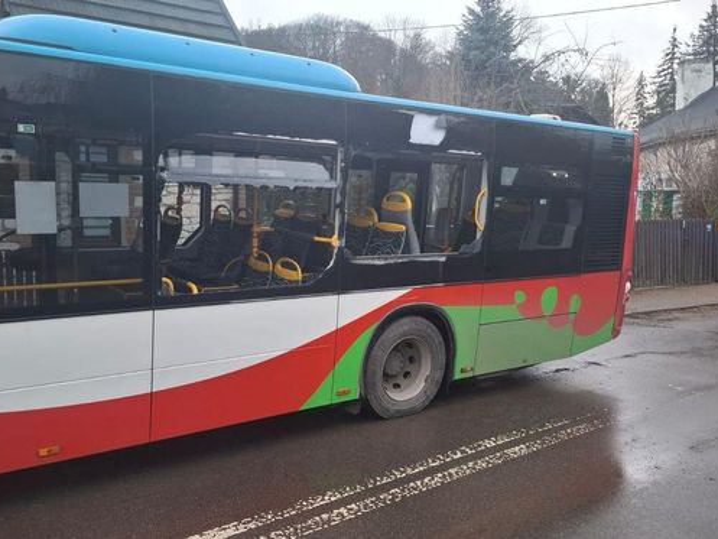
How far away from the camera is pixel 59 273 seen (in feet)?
12.9

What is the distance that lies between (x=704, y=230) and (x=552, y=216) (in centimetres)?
1328

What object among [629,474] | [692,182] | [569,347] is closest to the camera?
[629,474]

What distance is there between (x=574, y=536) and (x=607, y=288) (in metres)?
4.16

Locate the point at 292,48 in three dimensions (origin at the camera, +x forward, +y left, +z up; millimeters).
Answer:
(27829, 2687, 8911)

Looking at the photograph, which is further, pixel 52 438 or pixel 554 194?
pixel 554 194

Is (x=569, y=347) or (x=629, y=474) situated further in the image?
(x=569, y=347)

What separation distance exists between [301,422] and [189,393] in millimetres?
1501

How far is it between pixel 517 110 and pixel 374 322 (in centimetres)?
2035

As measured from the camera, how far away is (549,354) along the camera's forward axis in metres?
7.09

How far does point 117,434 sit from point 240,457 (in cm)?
102

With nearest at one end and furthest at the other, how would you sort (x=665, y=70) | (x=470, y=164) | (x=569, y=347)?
1. (x=470, y=164)
2. (x=569, y=347)
3. (x=665, y=70)

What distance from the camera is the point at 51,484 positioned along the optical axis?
4.36 meters

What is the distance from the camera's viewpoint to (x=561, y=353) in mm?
7198

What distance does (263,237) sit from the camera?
528 cm

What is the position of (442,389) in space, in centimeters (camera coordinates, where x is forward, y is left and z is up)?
(642, -77, -110)

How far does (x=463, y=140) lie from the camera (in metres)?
6.02

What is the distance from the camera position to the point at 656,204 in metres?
24.2

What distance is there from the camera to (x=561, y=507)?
14.1 feet

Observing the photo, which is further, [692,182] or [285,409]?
[692,182]

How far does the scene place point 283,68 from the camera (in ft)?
16.7

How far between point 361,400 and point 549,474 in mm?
1653

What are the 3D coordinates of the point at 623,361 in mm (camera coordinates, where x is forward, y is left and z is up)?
(8782, -3286, -1151)
